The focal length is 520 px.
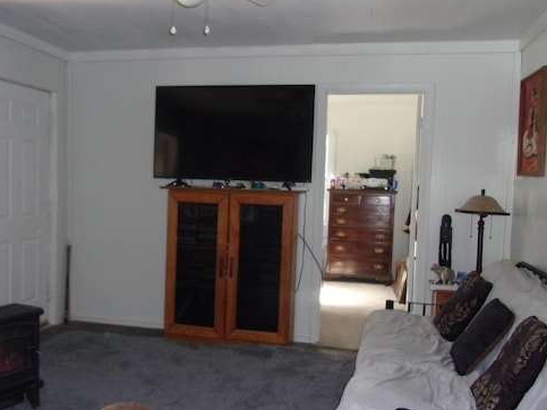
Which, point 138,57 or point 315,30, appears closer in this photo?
point 315,30

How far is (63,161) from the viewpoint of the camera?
4.68 meters

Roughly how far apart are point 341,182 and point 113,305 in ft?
12.0

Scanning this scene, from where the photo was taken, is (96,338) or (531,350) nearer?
(531,350)

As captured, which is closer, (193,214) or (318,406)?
(318,406)

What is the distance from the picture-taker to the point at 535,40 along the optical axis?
369cm

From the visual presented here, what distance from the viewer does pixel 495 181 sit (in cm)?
417

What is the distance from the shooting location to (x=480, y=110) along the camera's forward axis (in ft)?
13.7

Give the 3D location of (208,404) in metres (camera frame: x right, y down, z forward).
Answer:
(-0.40, 1.23, 3.14)

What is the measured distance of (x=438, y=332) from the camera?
3.19 meters

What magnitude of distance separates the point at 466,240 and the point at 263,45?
232 cm

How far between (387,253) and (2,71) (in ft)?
16.6

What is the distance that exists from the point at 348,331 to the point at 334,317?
44 cm

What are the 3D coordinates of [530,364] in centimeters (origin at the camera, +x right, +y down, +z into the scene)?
(97, 60, 199)

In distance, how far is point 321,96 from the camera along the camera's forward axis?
172 inches

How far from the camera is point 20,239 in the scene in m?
4.22

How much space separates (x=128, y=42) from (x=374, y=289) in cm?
424

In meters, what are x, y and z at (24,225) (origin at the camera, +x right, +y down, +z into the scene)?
(-2.10, 0.18, 4.26)

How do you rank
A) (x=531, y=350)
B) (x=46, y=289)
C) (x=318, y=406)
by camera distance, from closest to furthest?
(x=531, y=350) → (x=318, y=406) → (x=46, y=289)

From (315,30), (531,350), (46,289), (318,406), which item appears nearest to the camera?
(531,350)

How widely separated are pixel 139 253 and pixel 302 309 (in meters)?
1.58

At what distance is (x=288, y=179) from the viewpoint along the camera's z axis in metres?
4.33

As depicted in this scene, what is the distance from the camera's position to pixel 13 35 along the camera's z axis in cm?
394
